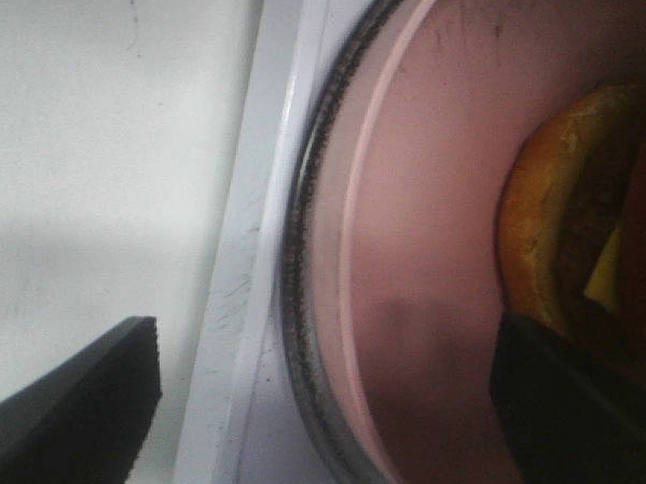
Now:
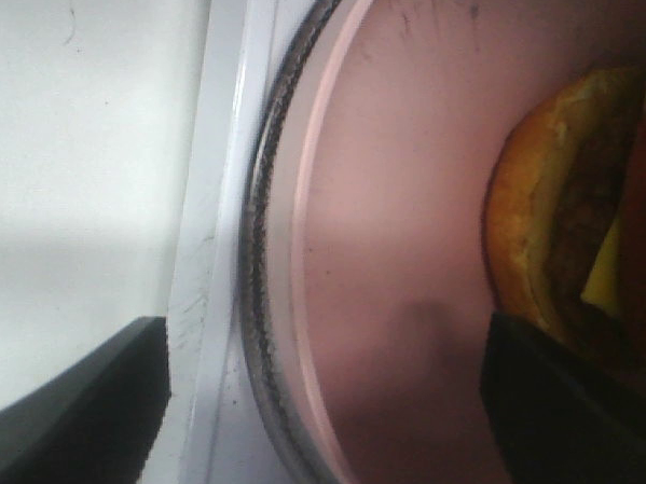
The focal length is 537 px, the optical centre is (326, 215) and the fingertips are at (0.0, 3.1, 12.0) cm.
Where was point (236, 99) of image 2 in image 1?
[286, 105]
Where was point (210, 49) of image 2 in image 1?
[260, 56]
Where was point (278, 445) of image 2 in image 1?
[308, 418]
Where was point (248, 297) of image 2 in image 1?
[288, 284]
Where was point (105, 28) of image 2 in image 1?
[163, 36]
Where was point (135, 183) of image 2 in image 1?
[182, 179]
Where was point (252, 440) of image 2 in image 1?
[284, 413]
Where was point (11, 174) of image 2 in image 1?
[74, 168]
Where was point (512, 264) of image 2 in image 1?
[522, 262]
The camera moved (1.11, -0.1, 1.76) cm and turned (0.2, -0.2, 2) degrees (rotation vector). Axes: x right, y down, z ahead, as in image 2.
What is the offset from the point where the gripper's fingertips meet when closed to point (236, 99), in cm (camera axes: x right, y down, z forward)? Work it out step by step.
Same point in image 1: (286, 105)
Lens distortion: small
With the camera's turn undone = (286, 105) rotated by (-0.2, 0.2, -2) degrees = (284, 108)
Disparity in x = 284 - 236 = 48 px
Pixels from centre = 284 - 326 = -42 px
Depth = (focal length × move right - pixels from centre × move ahead) / disparity = (537 × 1.11 - (-42) × 1.76) / 48 = (596.07 - (-73.92)) / 48 = 669.99 / 48 = 14.0 cm
Right of the camera = (x - centre x) × depth / focal length = (236 - 326) × 14.0 / 537 = -2.3 cm
Down from the camera = (y - centre y) × depth / focal length = (99 - 215) × 14.0 / 537 = -3.0 cm
Offset = (right, down, depth) - fingertips = (-2.3, -3.0, 14.0) - (0.0, 3.1, 12.0) = (-2.3, -6.1, 2.0) cm
Between the fingers? no
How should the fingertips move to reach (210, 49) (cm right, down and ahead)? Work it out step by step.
Same point in image 1: (260, 56)
Lens distortion: small
With the camera's turn undone = (260, 56) rotated by (-0.2, 0.2, -2) degrees = (257, 60)
Disparity in x = 257 - 210 = 47 px
Pixels from centre = 257 - 326 = -69 px
Depth = (focal length × move right - pixels from centre × move ahead) / disparity = (537 × 1.11 - (-69) × 1.76) / 47 = (596.07 - (-121.44)) / 47 = 717.51 / 47 = 15.3 cm
Right of the camera = (x - centre x) × depth / focal length = (210 - 326) × 15.3 / 537 = -3.3 cm
Down from the camera = (y - centre y) × depth / focal length = (49 - 215) × 15.3 / 537 = -4.7 cm
Offset = (right, down, depth) - fingertips = (-3.3, -4.7, 15.3) - (0.0, 3.1, 12.0) = (-3.3, -7.8, 3.3) cm
Between the fingers? no
